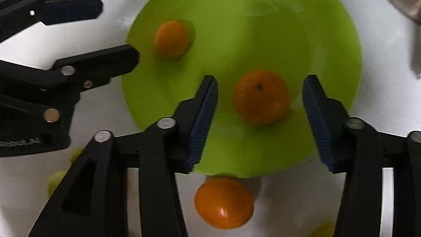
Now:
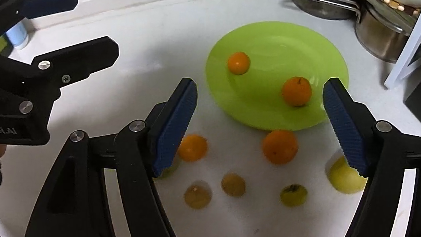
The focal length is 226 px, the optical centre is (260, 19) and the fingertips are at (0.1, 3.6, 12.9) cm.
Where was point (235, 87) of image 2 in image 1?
[168, 79]
